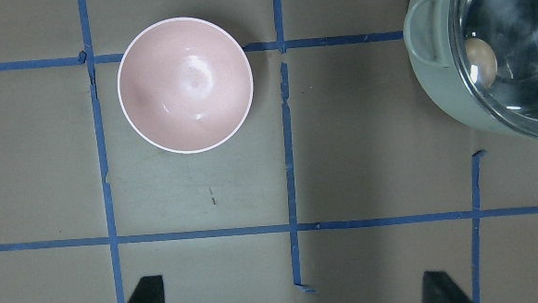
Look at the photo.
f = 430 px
Zoomed in at the bottom of this image and scrolling up, which of the egg at x=481, y=58 or the lid at x=500, y=9 comes into view first?
Answer:
the egg
If the lid at x=500, y=9 is the target, which direction of camera turn would worsen the aim, left or right?
Answer:
left
